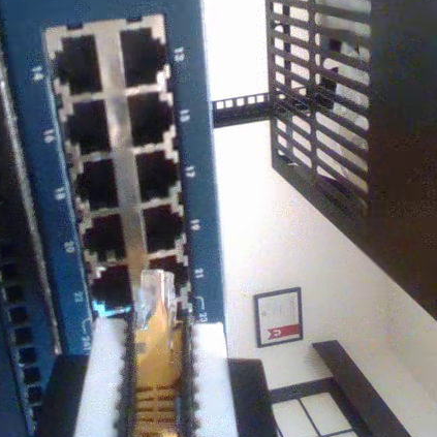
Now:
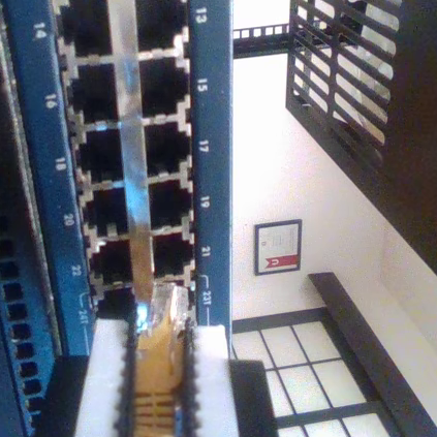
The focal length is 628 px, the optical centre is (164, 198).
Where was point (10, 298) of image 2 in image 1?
[16, 322]
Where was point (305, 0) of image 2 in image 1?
[281, 66]
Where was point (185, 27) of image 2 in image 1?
[166, 65]
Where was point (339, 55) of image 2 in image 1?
[317, 113]
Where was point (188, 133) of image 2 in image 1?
[175, 160]
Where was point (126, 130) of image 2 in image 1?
[119, 159]
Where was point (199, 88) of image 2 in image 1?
[182, 118]
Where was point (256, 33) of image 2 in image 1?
[239, 103]
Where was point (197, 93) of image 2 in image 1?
[181, 123]
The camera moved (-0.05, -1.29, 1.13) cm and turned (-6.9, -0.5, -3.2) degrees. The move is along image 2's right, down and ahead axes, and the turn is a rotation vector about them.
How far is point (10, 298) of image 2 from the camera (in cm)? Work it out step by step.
Match in image 1: (16, 322)
Lens distortion: small
Without the rotation = (16, 322) rotated by (6.9, 0.5, 3.2) degrees = (20, 237)
Disparity in y = 237 - 298 = -61 px
Pixels from centre = 237 - 198 = 39 px
Depth = (focal length · move down - pixels from centre · move ahead) / disparity = (628 · (-1.29) - 39 · 1.13) / (-61) = (-810.12 - 44.07) / (-61) = -854.19 / (-61) = 14.0 cm
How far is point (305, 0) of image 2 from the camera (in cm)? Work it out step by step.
Match in image 1: (281, 66)
Lens distortion: small
Without the rotation = (281, 66) rotated by (6.9, 0.5, 3.2) degrees = (300, -8)
Disparity in y = -8 - 0 = -8 px, too small to triangulate
Depth ≈ 54.8 cm
